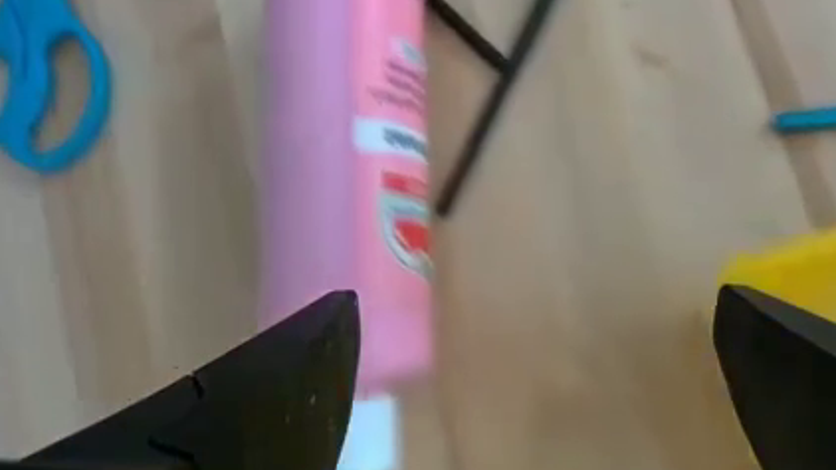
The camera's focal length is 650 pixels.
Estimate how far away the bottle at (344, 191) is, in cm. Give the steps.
Real size ≈ 4.5 cm
Edge pixels: (262, 191), (424, 191)
Size in the image = 424 − 262 = 162 px
Distance from the camera = focal length × real size ÷ size in the image = 650 × 4.5 ÷ 162 = 18.1 cm
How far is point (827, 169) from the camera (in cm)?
21.5
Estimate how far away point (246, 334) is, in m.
0.21
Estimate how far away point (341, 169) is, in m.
0.17
